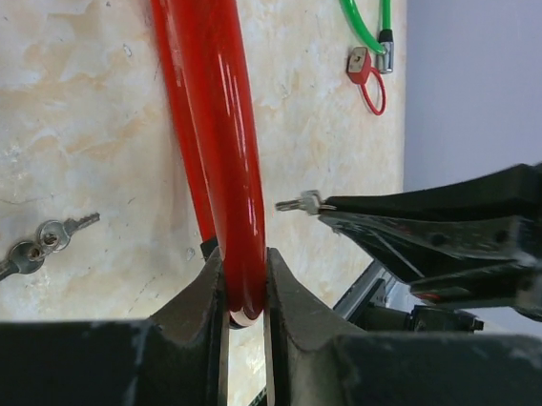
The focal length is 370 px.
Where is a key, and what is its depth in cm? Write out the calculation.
Pixel: (55, 233)
Edge pixels: (39, 240), (94, 223)
Apparent size = √((94 - 39)² + (240 - 223)²) = 58 px
Real size ≈ 2.7 cm
Depth = focal length × real size / apparent size = 370 × 2.7 / 58 = 17.2 cm
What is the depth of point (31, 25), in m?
0.157
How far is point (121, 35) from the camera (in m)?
0.193
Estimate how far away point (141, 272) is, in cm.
21.9
